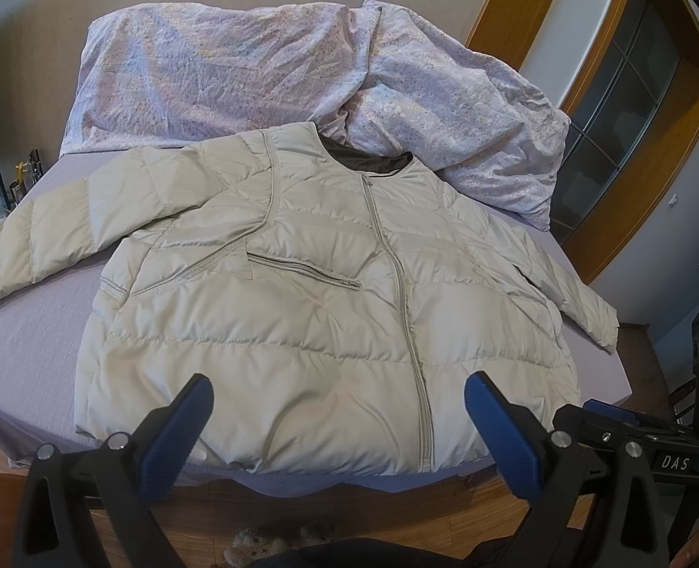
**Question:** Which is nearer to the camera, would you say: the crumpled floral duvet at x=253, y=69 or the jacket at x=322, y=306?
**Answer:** the jacket

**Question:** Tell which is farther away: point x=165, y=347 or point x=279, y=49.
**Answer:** point x=279, y=49

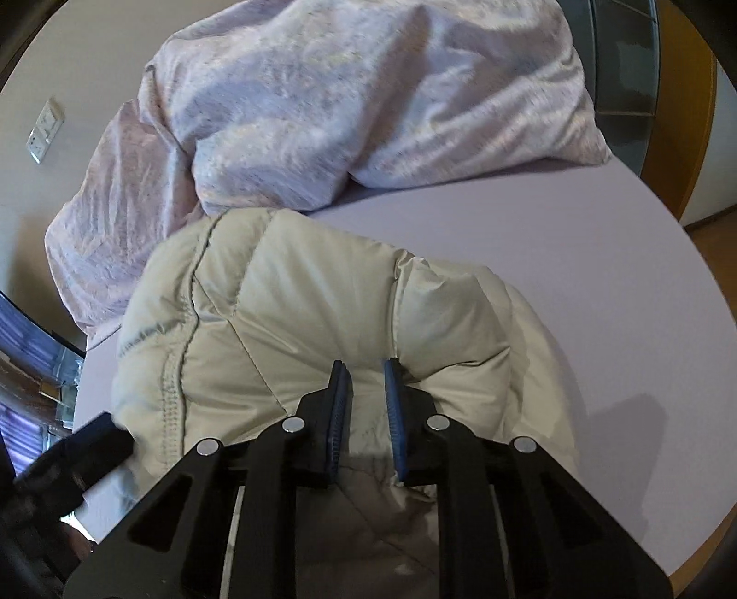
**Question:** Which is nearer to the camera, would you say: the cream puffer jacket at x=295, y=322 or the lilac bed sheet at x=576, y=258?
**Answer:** the cream puffer jacket

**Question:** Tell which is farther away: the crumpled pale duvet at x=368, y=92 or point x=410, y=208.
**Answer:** point x=410, y=208

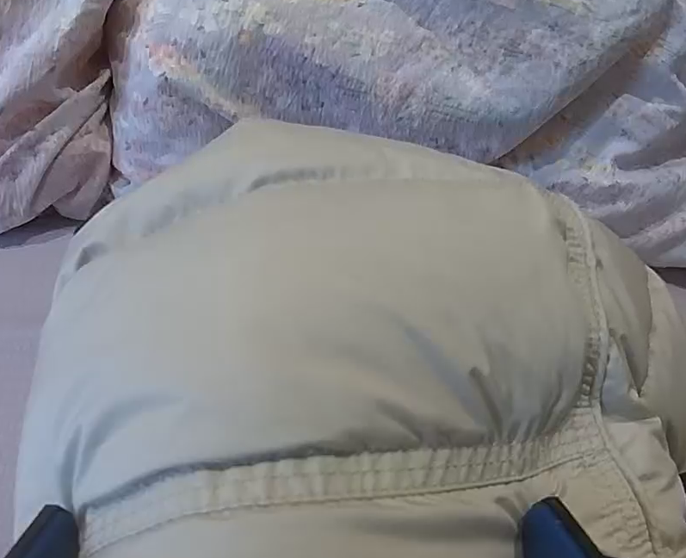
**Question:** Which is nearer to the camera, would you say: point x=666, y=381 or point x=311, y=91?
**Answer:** point x=666, y=381

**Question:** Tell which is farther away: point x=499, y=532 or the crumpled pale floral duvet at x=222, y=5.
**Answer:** the crumpled pale floral duvet at x=222, y=5

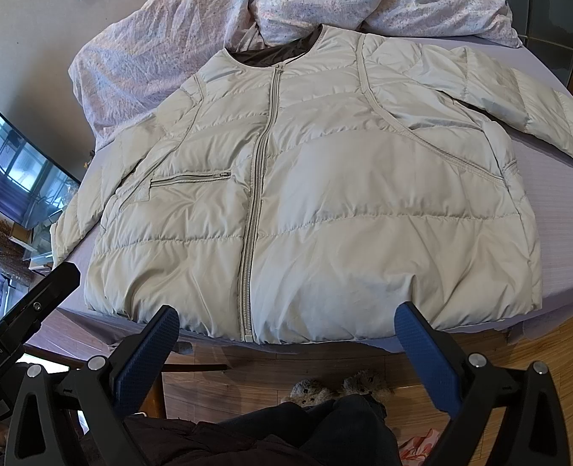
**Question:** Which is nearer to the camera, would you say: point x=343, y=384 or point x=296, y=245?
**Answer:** point x=296, y=245

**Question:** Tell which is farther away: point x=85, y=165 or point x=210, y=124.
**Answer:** point x=85, y=165

